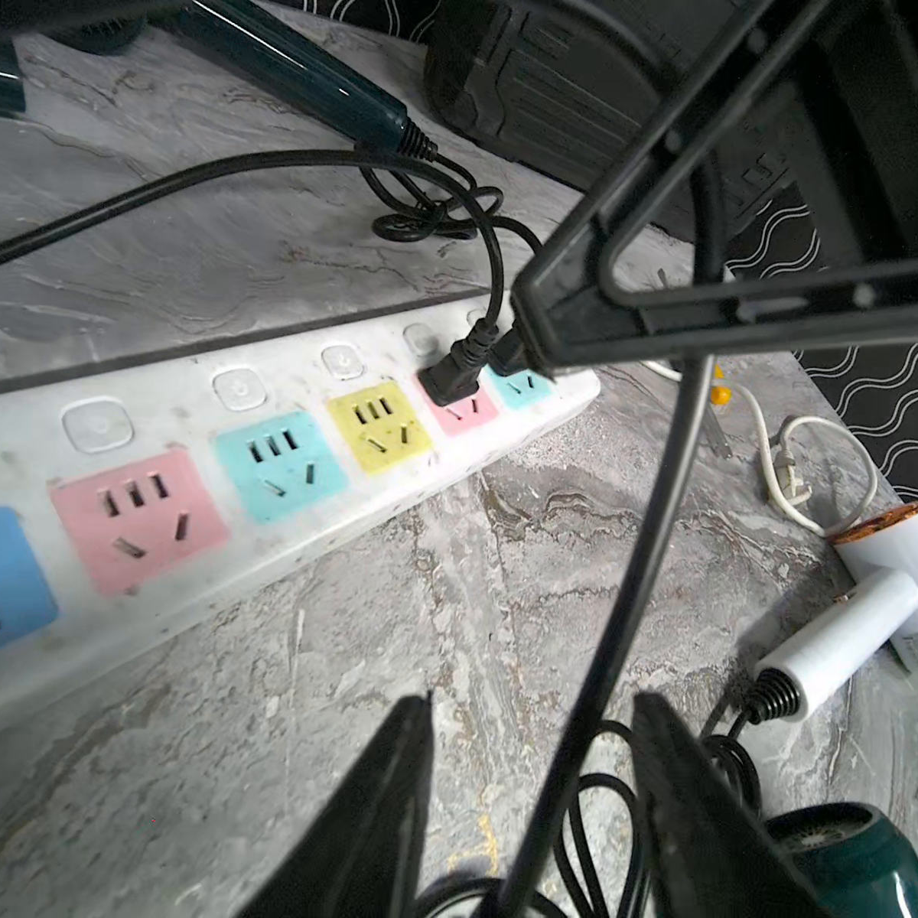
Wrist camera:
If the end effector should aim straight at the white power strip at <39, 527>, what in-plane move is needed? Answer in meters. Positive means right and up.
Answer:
(-0.134, 0.004)
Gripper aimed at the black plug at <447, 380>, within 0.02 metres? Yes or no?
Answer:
No
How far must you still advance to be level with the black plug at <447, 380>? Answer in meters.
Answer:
0.151
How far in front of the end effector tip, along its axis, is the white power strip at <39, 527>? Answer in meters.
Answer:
0.051
